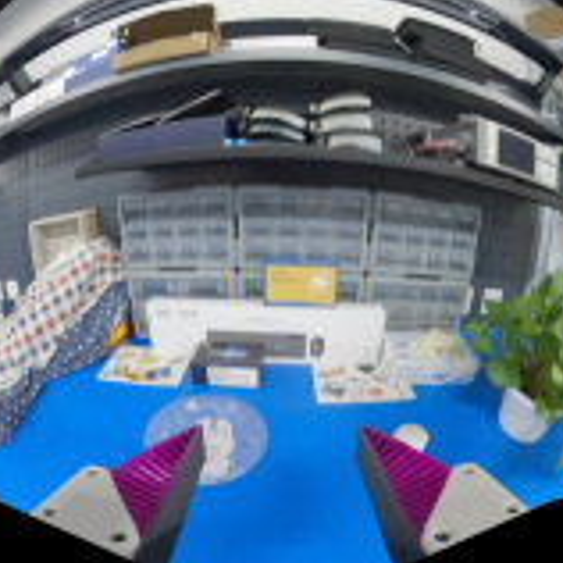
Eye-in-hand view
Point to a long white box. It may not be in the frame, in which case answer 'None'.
x=261, y=343
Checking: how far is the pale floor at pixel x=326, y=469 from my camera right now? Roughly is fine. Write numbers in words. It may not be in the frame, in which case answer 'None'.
None
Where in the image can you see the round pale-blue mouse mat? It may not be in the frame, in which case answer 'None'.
x=244, y=440
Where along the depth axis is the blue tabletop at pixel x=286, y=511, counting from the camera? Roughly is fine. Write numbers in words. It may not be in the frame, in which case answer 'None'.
Thirty-four centimetres
